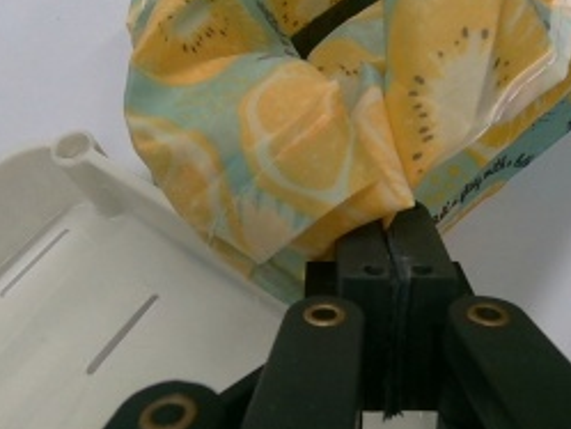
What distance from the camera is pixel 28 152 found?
0.195 metres

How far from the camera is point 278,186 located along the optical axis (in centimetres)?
9.1

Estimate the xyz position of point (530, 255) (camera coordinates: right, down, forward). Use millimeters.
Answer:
(90, 15, 176)

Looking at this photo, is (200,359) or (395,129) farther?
(200,359)

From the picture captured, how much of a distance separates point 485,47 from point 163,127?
2.54 inches

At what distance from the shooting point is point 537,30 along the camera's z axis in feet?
0.303

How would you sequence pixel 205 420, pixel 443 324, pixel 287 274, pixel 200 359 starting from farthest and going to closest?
1. pixel 200 359
2. pixel 287 274
3. pixel 443 324
4. pixel 205 420

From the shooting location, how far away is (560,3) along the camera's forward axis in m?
0.095

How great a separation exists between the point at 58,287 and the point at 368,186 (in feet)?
0.515

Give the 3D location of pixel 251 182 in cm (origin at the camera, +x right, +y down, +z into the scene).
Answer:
(-0.6, -0.6, 9.3)

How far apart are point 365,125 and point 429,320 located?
36 millimetres

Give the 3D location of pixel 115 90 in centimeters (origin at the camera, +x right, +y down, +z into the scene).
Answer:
(-8.6, -6.3, 26.0)

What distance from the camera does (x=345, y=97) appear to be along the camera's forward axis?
0.093 m

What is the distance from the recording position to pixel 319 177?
89 millimetres

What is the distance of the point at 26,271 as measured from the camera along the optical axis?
20.9cm

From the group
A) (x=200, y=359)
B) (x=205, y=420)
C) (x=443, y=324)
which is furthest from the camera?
(x=200, y=359)

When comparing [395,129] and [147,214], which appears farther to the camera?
[147,214]

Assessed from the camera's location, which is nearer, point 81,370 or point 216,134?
point 216,134

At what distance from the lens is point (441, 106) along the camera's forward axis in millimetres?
90

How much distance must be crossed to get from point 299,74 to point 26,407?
0.515 feet

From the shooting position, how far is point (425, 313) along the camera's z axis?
7.9cm
